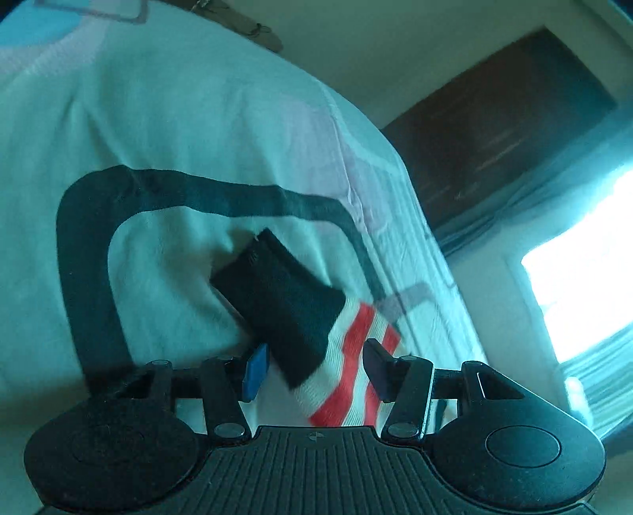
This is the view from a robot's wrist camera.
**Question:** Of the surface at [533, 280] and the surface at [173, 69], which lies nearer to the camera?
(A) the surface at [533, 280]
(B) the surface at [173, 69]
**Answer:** B

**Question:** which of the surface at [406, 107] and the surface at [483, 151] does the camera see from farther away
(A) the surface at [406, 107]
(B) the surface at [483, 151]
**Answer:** A

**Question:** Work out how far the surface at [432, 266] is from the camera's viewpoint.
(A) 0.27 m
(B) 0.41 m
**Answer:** B

